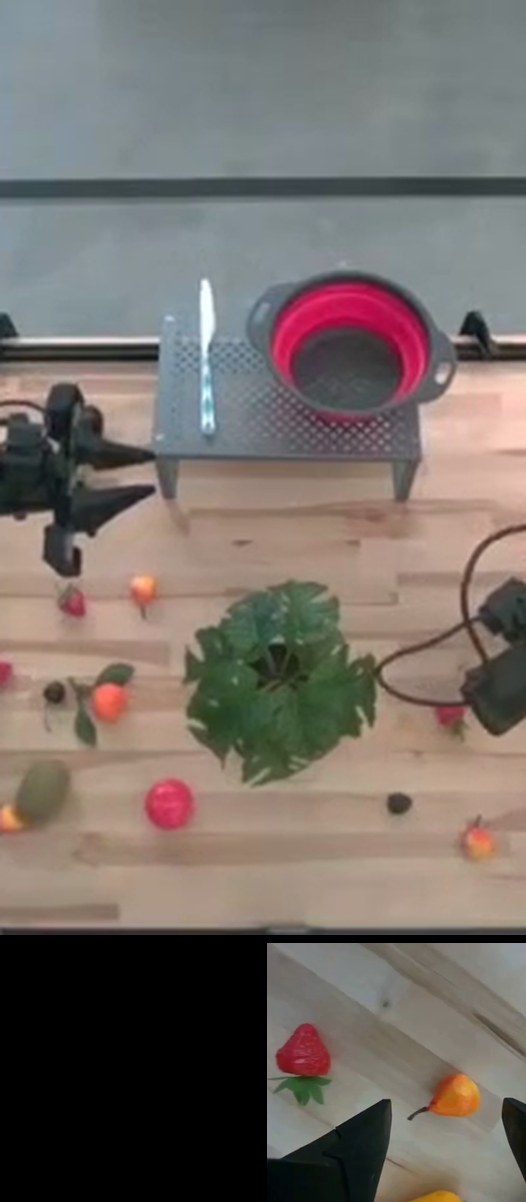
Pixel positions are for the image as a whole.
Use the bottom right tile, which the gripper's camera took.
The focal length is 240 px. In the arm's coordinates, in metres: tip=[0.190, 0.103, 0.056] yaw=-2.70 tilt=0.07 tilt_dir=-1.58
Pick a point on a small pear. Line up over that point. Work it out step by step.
Small pear: at (453, 1095)
Spot straight below the gripper: (442, 1068)
Error right in the image ≈ 0.006 m
Error up in the image ≈ -0.011 m
Image right, in the arm's axes = (cos(yaw), sin(yaw)) = (cos(-2.70), sin(-2.70)) = (-0.904, -0.427)
Image up, in the arm's axes = (-sin(yaw), cos(yaw)) = (0.427, -0.904)
Move = error right × image right + error up × image up = 0.006 × (-0.904, -0.427) + (-0.011) × (0.427, -0.904) = (-0.010, 0.007) m
Goal = tip + move = (0.190, 0.103) + (-0.010, 0.007) = (0.180, 0.110) m
Distance to move = √((-0.010)² + 0.007²) = 0.012 m
Already lined up (within 0.02 m)? 0.012 < 0.02, so yes
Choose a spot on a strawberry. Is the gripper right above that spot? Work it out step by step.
Strawberry: at (304, 1051)
Spot straight below the gripper: (442, 1068)
Error right in the image ≈ -0.087 m
Error up in the image ≈ 0.019 m
Image right, in the arm's axes = (cos(yaw), sin(yaw)) = (cos(-2.70), sin(-2.70)) = (-0.904, -0.427)
Image up, in the arm's axes = (-sin(yaw), cos(yaw)) = (0.427, -0.904)
Move = error right × image right + error up × image up = -0.087 × (-0.904, -0.427) + 0.019 × (0.427, -0.904) = (0.087, 0.020) m
Goal = tip + move = (0.190, 0.103) + (0.087, 0.020) = (0.277, 0.123) m
Distance to move = √(0.087² + 0.020²) = 0.089 m
Lined up (within 0.02 m)? 0.089 ≥ 0.02, so no
